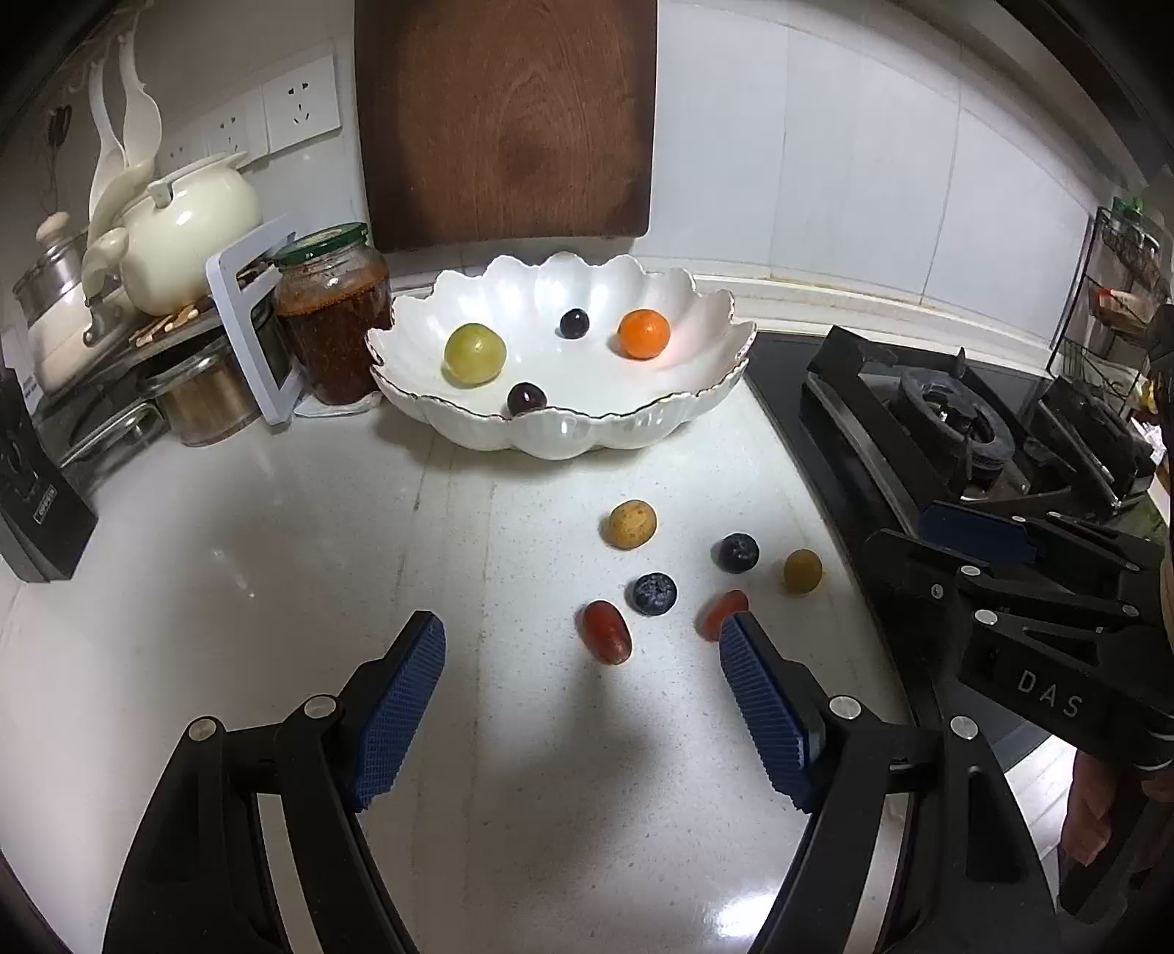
Physically, between the orange fruit at (x=646, y=332) and the yellow fruit at (x=633, y=521), the wider object is the orange fruit.
Horizontal move in the image needed to bring the jar at (x=332, y=293) to the orange fruit at (x=646, y=332): right.
In the photo, the jar at (x=332, y=293) appears, relative to the yellow fruit at (x=633, y=521), more to the left.
the depth move for the orange fruit at (x=646, y=332) to reach the blueberry at (x=654, y=594), relative to the camera, is closer
the depth move for the orange fruit at (x=646, y=332) to reach the yellow fruit at (x=633, y=521), relative to the camera, is closer
